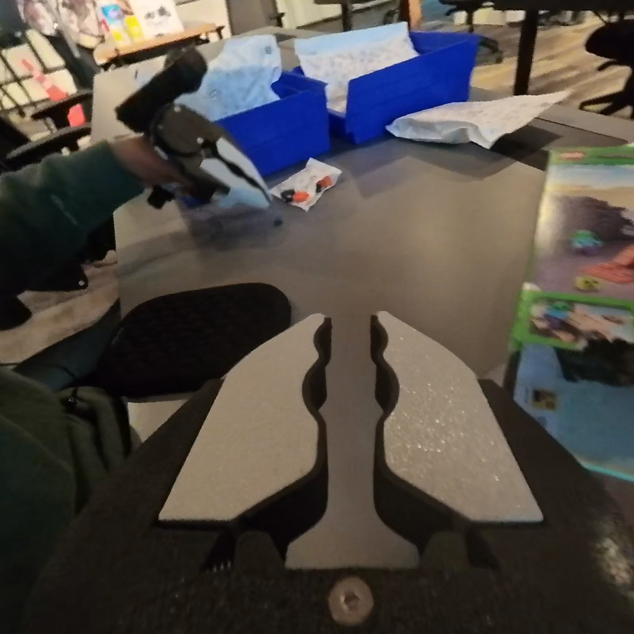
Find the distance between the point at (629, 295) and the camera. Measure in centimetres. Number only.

18.5

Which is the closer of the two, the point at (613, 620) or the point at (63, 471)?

point at (613, 620)

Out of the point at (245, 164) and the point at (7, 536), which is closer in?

point at (7, 536)

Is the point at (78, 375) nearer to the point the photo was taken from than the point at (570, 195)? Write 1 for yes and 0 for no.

0

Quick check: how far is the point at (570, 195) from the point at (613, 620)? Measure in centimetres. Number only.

30.0

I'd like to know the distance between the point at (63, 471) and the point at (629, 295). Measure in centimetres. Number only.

36.3

